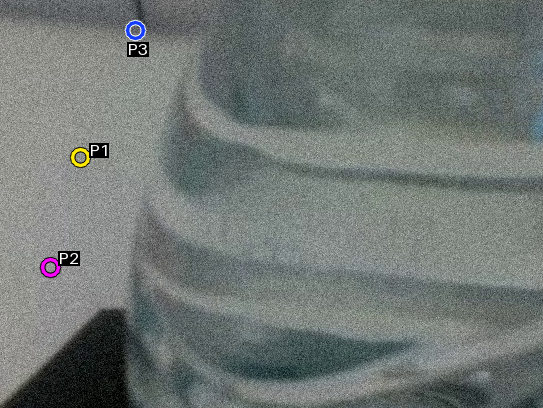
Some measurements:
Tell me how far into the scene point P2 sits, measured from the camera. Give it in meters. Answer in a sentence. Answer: Point P2 appears at a camera distance of 0.326 meters.
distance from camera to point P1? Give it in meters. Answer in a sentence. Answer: Point P1 sits 0.368 meters from the camera.
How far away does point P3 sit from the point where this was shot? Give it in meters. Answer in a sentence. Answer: As far as I can tell, point P3 is 0.410 meters from the camera.
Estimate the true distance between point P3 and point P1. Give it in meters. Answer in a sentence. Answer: From point P3 to point P1 it is 0.069 meters.
